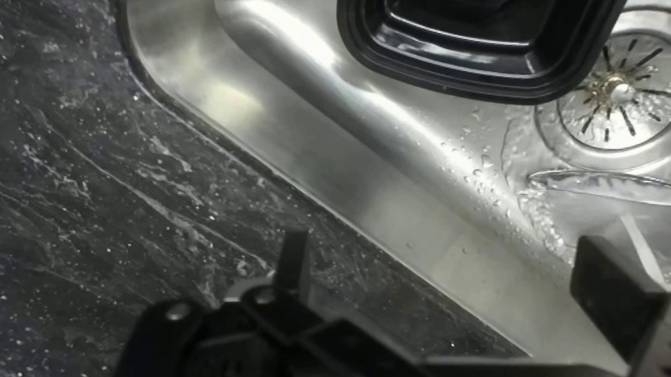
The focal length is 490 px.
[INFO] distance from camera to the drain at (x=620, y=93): 323 mm
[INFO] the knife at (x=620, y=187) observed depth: 351 mm
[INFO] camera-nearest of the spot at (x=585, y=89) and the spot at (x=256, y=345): the spot at (x=256, y=345)
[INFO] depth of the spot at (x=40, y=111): 252 mm
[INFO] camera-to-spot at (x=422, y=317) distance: 264 mm
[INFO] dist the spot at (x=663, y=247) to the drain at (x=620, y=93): 130 mm
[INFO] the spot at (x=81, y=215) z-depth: 282 mm
